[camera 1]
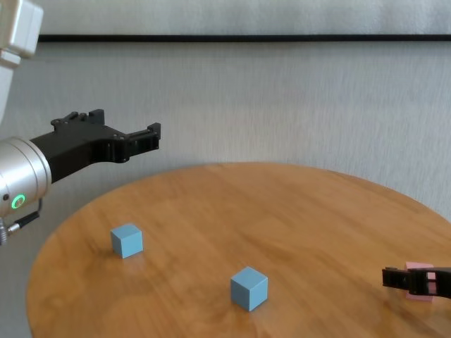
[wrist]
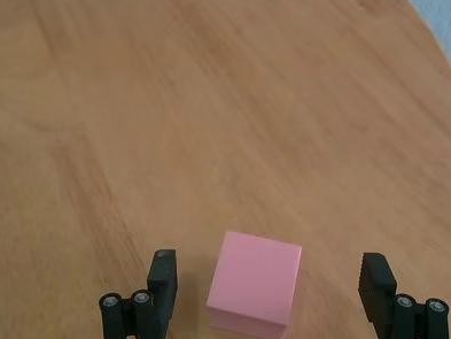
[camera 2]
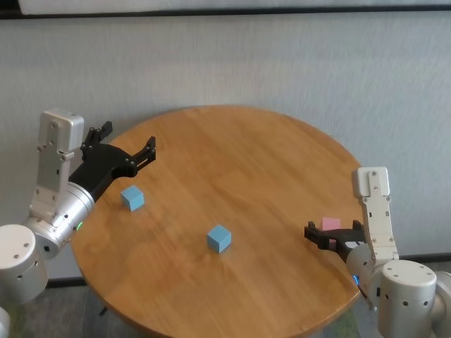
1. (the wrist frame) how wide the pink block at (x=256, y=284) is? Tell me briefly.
The pink block at (x=256, y=284): about 0.030m.
